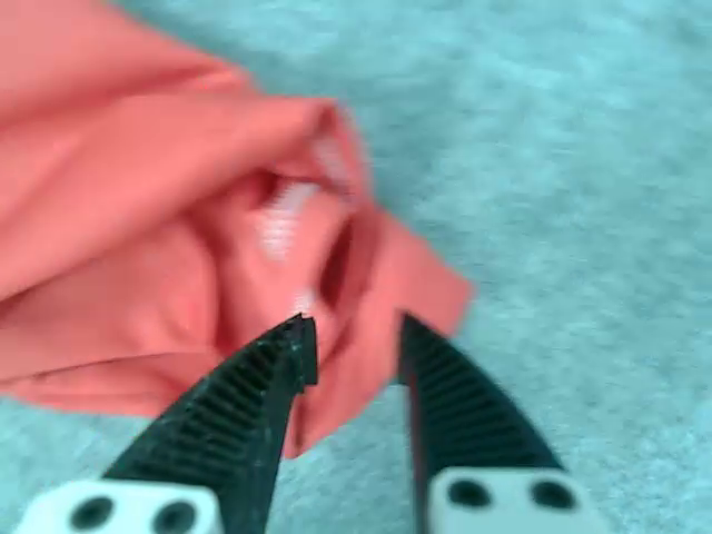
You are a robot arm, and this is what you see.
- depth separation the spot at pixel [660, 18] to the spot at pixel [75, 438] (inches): 2.7
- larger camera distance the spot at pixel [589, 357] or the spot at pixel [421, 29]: spot at pixel [589, 357]
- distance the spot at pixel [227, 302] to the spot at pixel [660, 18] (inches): 6.7
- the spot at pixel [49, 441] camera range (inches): 9.1
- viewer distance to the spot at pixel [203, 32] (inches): 6.5
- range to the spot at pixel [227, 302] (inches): 7.0
